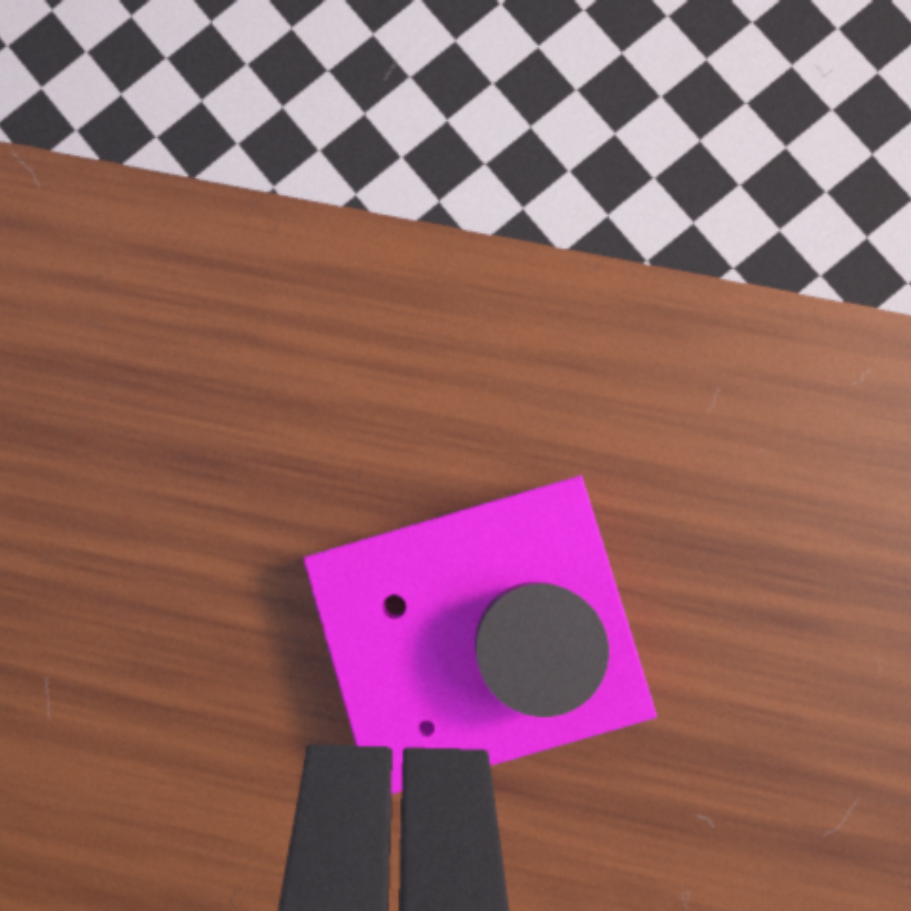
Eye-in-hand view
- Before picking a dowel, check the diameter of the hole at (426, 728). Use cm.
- 0.5cm
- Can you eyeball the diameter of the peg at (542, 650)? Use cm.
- 3.4cm
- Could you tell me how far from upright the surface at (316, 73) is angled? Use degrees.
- 90°
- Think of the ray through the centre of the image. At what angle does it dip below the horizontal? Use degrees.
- 85°
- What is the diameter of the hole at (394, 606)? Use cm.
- 0.7cm
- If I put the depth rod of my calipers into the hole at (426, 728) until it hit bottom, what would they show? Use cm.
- 0.5cm
